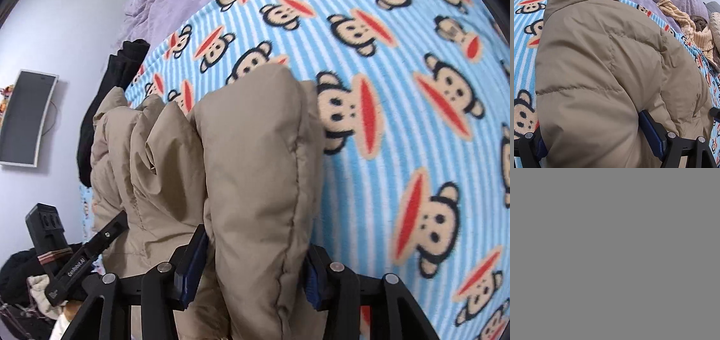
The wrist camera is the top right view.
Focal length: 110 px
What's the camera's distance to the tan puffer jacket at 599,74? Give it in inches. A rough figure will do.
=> 3 inches
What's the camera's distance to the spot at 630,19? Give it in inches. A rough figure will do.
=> 4 inches
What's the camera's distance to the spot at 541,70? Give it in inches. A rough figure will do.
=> 3 inches
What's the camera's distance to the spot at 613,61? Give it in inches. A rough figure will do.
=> 3 inches
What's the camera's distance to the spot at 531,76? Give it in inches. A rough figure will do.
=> 5 inches
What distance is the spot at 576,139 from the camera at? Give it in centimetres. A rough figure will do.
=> 6 centimetres
